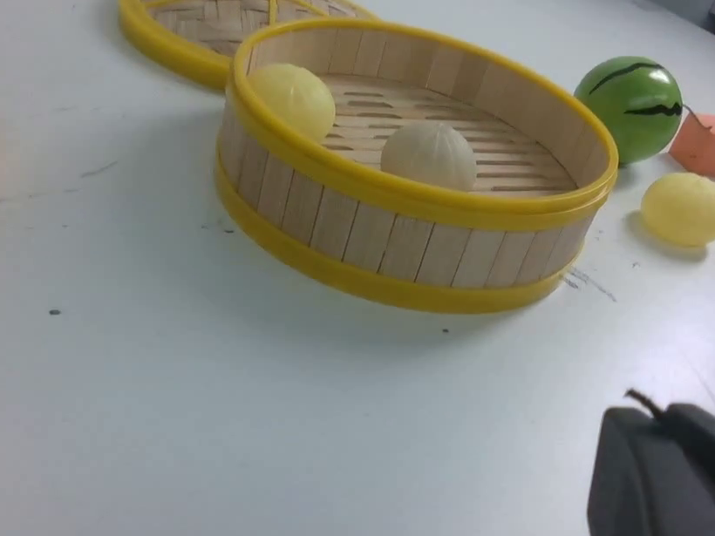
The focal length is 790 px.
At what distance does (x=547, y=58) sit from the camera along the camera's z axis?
0.753 metres

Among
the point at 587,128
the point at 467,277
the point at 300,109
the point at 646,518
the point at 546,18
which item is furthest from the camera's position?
the point at 546,18

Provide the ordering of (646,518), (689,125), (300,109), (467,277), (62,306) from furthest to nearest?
1. (689,125)
2. (300,109)
3. (467,277)
4. (62,306)
5. (646,518)

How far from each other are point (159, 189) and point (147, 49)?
16.3 centimetres

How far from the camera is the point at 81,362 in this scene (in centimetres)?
31.3

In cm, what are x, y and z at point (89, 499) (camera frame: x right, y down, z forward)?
(-9.1, 7.9, 26.6)

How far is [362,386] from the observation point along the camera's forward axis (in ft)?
1.118

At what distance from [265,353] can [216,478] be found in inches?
2.78

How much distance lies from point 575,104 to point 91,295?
31.0cm

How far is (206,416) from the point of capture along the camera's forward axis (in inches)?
12.07

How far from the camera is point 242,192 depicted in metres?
0.406

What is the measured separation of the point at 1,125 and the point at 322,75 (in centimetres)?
19.9

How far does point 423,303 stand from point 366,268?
0.034 metres

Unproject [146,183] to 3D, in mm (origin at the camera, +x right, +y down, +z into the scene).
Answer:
(-114, -46, 424)

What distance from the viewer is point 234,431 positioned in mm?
304

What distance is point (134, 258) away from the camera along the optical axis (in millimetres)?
371

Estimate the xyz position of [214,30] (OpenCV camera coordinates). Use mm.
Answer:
(-99, -166, 549)

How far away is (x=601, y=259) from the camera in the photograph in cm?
47.7

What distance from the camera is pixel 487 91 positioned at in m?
0.533

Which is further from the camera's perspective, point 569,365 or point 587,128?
point 587,128

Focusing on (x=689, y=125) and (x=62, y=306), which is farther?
(x=689, y=125)

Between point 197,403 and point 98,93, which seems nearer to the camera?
point 197,403

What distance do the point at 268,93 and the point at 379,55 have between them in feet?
0.470
